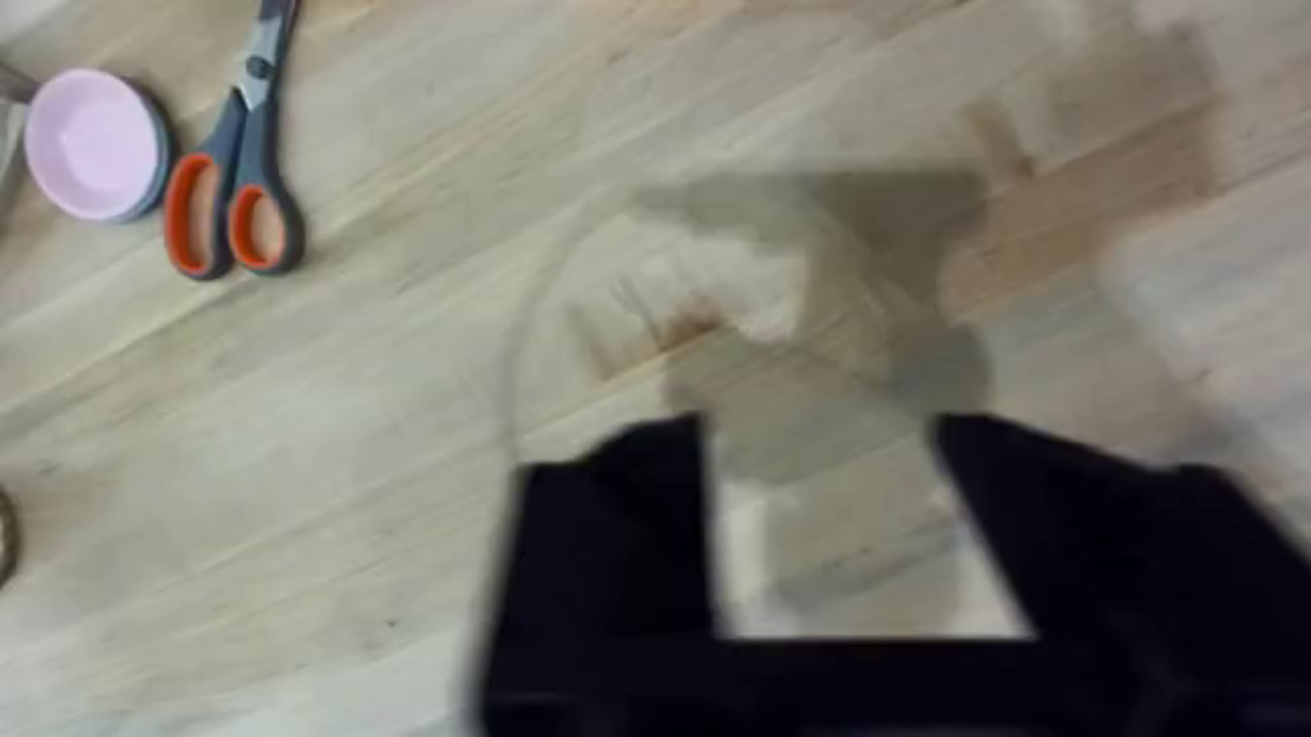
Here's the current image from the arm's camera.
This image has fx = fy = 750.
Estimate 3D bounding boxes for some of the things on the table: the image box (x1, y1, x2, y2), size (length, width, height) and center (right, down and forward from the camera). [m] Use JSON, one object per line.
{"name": "pink bowl", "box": [25, 70, 164, 221], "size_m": [0.078, 0.076, 0.015], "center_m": [-0.310, -0.123, 0.416]}

